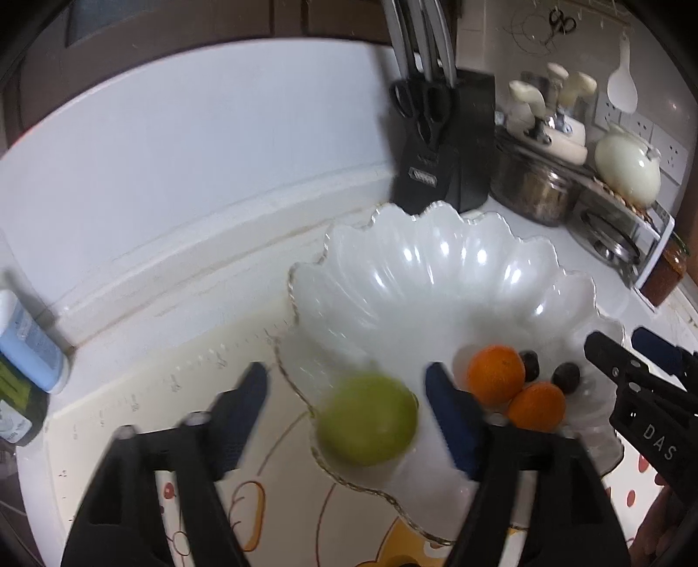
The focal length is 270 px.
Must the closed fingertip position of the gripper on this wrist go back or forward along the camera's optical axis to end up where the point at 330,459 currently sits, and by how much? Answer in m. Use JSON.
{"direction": "back", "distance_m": 0.028}

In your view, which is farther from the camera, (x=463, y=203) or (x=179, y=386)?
(x=463, y=203)

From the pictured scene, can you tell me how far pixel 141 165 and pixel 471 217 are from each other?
0.433 m

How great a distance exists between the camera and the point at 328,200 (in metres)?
0.341

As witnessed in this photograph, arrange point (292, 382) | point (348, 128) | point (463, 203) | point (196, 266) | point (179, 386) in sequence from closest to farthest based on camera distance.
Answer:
point (292, 382) < point (179, 386) < point (196, 266) < point (348, 128) < point (463, 203)

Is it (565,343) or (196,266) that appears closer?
(565,343)

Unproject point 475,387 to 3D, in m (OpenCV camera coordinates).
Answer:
(0.091, 0.064, 0.165)

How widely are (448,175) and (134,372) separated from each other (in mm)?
413

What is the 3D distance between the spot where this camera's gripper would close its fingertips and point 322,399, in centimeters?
2.4

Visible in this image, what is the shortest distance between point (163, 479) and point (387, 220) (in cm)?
29.6

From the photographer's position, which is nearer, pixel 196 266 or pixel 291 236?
pixel 196 266

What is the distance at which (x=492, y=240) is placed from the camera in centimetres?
24.7

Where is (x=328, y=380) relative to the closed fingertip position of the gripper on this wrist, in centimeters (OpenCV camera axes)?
(-1.1, 1.7, 3.0)

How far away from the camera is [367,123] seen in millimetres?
310

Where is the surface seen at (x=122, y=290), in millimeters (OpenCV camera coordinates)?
(-250, -7, 223)

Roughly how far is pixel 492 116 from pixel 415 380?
348mm

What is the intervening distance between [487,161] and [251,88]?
329 mm

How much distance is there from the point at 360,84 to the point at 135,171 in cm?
28.0

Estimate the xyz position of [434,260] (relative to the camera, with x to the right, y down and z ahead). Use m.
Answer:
(0.088, -0.036, 0.255)

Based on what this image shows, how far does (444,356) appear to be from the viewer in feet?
0.682

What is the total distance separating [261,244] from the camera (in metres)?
0.316

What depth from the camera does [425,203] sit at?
336 millimetres

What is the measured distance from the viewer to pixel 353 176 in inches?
13.84

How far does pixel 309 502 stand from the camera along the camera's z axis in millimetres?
136

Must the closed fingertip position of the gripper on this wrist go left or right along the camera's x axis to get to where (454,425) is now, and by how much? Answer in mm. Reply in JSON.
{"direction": "right", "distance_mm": 38}

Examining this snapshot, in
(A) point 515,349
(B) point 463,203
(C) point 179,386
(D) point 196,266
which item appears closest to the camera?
(C) point 179,386

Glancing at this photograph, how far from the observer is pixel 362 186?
36.1 cm
